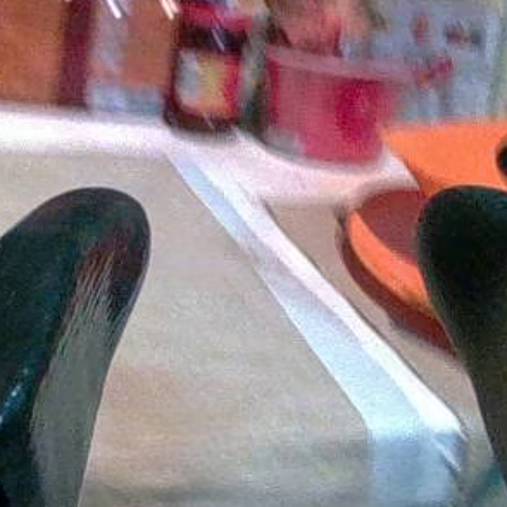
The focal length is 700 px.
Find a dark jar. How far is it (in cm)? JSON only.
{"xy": [207, 76], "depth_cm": 56.8}
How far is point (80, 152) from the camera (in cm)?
48.9
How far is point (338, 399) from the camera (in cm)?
25.2
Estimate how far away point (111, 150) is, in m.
0.505
